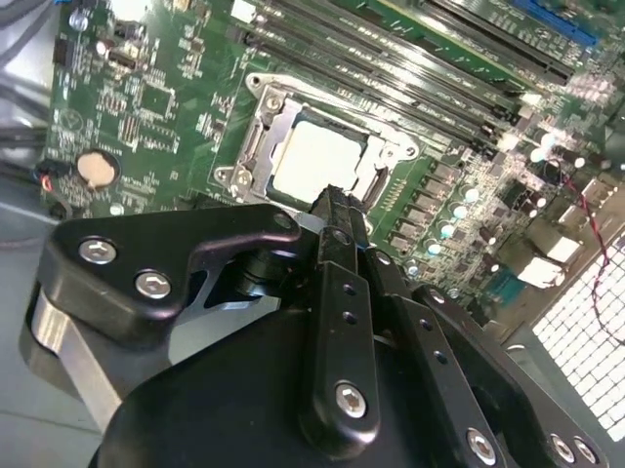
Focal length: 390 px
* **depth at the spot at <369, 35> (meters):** 0.189
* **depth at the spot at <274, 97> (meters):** 0.198
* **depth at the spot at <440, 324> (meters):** 0.108
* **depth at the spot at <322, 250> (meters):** 0.110
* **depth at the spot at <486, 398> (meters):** 0.095
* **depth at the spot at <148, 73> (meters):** 0.197
